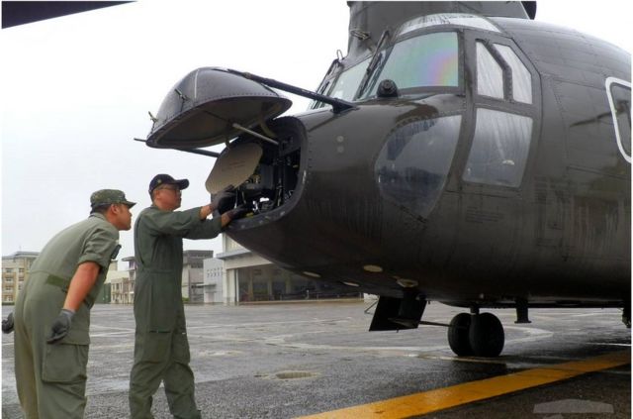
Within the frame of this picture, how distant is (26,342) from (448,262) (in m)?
2.90

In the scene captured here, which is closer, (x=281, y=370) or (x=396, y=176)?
(x=396, y=176)

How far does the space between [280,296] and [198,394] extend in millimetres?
60457

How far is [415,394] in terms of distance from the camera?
16.6 ft

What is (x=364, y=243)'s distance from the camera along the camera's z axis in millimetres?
4223

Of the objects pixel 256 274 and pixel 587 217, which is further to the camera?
pixel 256 274

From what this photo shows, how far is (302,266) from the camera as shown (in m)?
4.65

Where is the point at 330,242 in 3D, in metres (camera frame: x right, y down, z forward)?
(0.10, 0.23, 4.25)

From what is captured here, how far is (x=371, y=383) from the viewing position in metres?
5.75

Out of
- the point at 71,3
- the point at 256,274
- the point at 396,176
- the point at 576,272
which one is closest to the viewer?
the point at 71,3

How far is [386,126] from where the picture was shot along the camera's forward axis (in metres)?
4.22

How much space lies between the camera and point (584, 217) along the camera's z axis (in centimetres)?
485

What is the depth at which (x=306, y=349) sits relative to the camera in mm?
9602

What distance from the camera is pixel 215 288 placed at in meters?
70.1

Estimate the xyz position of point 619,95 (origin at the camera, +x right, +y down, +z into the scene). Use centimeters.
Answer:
(283, -106, 551)

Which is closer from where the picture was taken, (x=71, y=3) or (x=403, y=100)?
(x=71, y=3)

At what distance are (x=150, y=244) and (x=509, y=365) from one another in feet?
15.0

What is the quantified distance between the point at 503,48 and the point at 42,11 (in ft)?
11.8

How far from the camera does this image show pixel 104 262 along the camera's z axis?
3.47 m

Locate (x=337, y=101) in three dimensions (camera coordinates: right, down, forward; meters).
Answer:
(0.15, -0.78, 4.29)

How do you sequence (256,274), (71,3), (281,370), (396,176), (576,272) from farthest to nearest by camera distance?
(256,274), (281,370), (576,272), (396,176), (71,3)

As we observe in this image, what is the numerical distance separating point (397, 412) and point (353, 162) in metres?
1.86

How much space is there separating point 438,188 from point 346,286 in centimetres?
152
